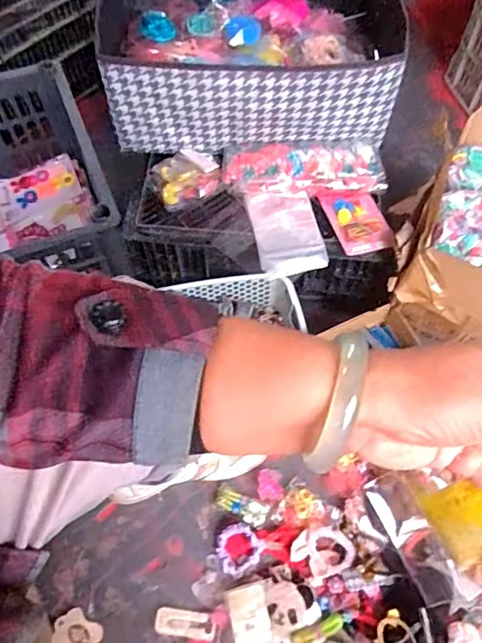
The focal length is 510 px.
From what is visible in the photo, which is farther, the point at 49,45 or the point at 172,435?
the point at 49,45

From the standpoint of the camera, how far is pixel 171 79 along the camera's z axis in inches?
24.91

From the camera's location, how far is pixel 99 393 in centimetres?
25.8

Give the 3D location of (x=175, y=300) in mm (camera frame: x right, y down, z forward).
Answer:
(-34, -12, 262)

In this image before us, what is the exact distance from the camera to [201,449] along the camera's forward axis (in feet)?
0.958

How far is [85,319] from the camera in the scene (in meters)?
0.254

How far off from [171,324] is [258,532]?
1.783 feet

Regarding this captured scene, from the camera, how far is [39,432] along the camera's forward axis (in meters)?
0.268

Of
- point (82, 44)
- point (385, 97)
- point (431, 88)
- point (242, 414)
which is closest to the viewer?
point (242, 414)

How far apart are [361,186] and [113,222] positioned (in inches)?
13.99

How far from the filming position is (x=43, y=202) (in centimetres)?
88.7

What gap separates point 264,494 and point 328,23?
73.3 cm

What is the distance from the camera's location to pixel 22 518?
0.363 m

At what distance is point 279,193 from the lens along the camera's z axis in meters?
0.736

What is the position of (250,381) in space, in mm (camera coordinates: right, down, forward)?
(5, 29, 254)

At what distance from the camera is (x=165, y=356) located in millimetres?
251

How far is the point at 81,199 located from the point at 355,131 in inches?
18.89

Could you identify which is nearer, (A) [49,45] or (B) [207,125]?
(B) [207,125]

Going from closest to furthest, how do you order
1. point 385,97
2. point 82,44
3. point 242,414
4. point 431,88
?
point 242,414 → point 385,97 → point 82,44 → point 431,88

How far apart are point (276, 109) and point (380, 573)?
0.623 meters

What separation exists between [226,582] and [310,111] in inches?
25.50

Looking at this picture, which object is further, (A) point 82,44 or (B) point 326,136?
(A) point 82,44

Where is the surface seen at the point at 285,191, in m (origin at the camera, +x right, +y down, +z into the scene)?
(0.066, -0.194, 0.735)
